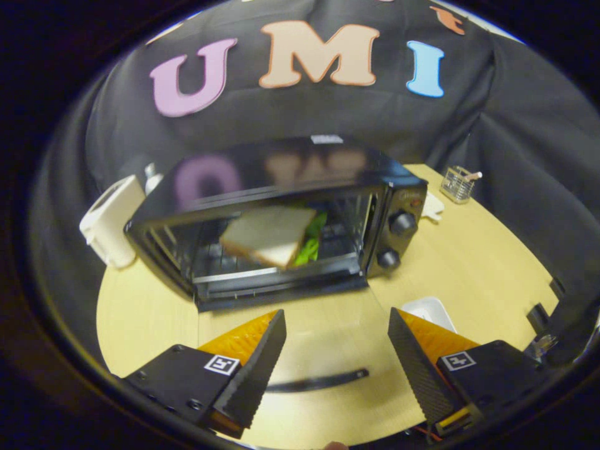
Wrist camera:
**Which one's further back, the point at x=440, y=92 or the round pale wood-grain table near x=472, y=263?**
The point at x=440, y=92

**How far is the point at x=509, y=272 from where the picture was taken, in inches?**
About 10.1 inches

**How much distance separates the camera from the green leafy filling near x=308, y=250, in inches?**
About 9.6 inches

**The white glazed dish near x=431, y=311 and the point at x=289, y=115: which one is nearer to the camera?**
The white glazed dish near x=431, y=311

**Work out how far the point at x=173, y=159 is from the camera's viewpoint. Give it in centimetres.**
About 56.1 centimetres

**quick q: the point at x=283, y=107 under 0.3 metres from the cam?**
Nope

